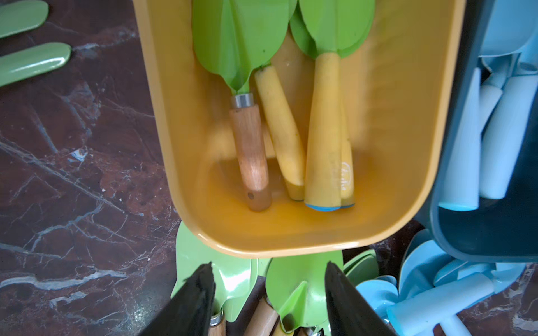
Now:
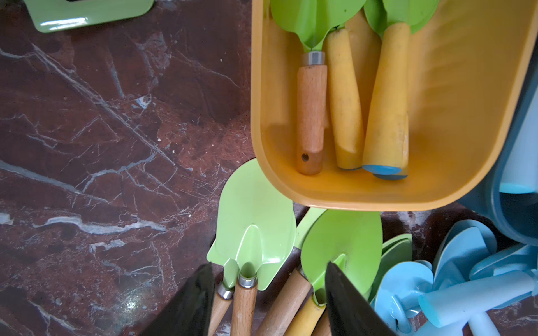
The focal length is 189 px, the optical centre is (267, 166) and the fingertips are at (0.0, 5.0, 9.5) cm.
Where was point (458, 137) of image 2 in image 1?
[398, 162]
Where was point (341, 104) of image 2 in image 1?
[278, 141]
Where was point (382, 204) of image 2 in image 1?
[328, 243]
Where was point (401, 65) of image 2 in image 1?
[331, 98]
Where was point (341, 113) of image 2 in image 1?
[280, 149]
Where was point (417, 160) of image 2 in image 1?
[366, 184]
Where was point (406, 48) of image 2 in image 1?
[336, 79]
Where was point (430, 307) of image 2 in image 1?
[397, 319]
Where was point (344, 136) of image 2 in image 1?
[287, 171]
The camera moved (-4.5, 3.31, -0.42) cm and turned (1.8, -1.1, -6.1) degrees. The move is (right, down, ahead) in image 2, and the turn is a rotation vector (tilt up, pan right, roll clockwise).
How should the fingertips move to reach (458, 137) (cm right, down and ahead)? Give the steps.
Same point in image 1: (398, 162)
Lens distortion: small
Corrected for the turn = (398, 162) rotated by (-1.8, 1.1, 6.1) degrees = (403, 182)
Parallax in x = 403 - 458 = -55 px
Pixels from centre = 403 - 267 = 136 px
Depth = (focal length * move right - pixels from centre * move ahead) / parallax = (189 * (-4.5) - 136 * (-0.42)) / (-55) = (-850.5 - (-57.12)) / (-55) = -793.38 / (-55) = 14.4 cm
Right of the camera = (x - centre x) * depth / focal length = (458 - 267) * 14.4 / 189 = 14.6 cm
Down from the camera = (y - centre y) * depth / focal length = (137 - 166) * 14.4 / 189 = -2.2 cm
From the fingertips = (right, down, depth) - fingertips = (14.6, -2.2, 14.4) - (0.0, 5.0, 9.5) = (14.6, -7.2, 4.9) cm
Between the fingers? no
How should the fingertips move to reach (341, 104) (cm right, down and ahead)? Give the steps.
Same point in image 1: (278, 141)
Lens distortion: small
Corrected for the turn = (278, 141) rotated by (-1.8, 1.1, 6.1) degrees = (284, 148)
Parallax in x = 284 - 341 = -57 px
Pixels from centre = 284 - 267 = 17 px
Depth = (focal length * move right - pixels from centre * move ahead) / parallax = (189 * (-4.5) - 17 * (-0.42)) / (-57) = (-850.5 - (-7.14)) / (-57) = -843.36 / (-57) = 14.8 cm
Right of the camera ≈ 5.7 cm
Down from the camera ≈ -4.6 cm
From the fingertips = (right, down, depth) - fingertips = (5.7, -4.6, 14.8) - (0.0, 5.0, 9.5) = (5.7, -9.6, 5.3) cm
Between the fingers? no
